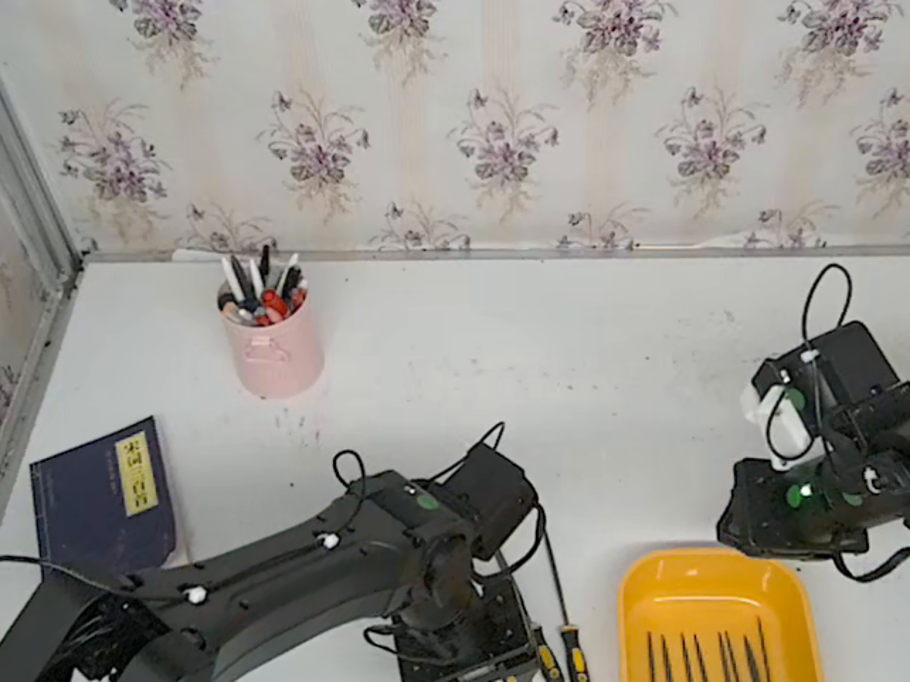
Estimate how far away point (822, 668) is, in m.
0.88
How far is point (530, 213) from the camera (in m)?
1.24
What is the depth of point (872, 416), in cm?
64.0
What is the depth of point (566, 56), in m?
1.08
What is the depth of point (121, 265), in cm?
124.4
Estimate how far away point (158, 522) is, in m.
0.98
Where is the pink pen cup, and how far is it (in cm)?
(282, 358), 103.8 cm
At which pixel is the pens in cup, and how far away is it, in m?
(257, 294), 1.061 m
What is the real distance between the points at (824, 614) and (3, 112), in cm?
96.0
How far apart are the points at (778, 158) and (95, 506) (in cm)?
82.1
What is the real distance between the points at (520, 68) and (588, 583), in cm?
52.8
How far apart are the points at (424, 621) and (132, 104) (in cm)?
68.9
